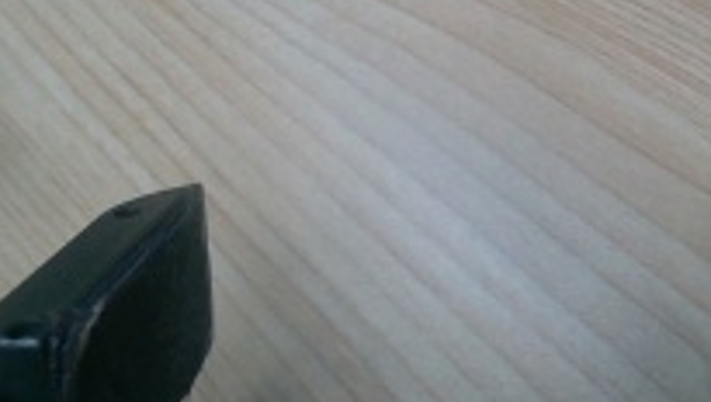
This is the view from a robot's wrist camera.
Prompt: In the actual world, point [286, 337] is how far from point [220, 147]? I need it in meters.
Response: Estimated: 0.039 m.

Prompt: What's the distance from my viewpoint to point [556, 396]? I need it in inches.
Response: About 4.2 in.

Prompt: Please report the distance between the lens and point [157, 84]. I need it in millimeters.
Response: About 147 mm from the camera.

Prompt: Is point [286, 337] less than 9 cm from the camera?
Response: No.

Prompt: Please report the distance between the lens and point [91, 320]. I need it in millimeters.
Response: 65 mm or so.

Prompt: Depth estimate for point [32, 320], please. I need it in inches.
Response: Its depth is about 2.5 in.

